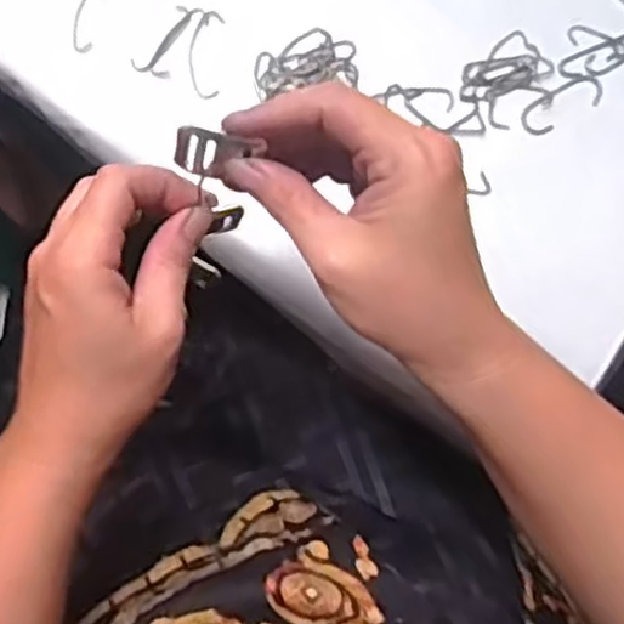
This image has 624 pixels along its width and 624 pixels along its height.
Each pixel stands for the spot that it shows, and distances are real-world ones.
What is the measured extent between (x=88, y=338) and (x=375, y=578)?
0.555 feet

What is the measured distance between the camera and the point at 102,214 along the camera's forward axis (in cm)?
32.5

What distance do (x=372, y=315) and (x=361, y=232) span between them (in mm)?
29

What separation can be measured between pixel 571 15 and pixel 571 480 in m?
0.287

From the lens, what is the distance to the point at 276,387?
578mm

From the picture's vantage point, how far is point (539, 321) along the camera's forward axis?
46.3 centimetres

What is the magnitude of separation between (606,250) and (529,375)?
0.556 feet

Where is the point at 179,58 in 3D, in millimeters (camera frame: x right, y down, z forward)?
(-72, -138, 456)

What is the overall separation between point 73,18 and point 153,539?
28.1 cm

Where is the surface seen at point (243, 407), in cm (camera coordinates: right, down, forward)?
(-4.6, 5.8, 57.4)

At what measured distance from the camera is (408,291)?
1.020 feet

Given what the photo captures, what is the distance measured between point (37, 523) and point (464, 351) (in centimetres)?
16.8

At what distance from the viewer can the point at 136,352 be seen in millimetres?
333

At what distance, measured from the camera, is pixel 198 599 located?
0.395 m

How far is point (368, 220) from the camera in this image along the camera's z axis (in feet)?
1.024

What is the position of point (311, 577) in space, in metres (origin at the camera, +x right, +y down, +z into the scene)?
(-0.003, 0.109, 0.400)

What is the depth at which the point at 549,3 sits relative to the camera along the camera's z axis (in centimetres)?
50.0

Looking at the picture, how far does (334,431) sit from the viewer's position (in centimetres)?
53.9
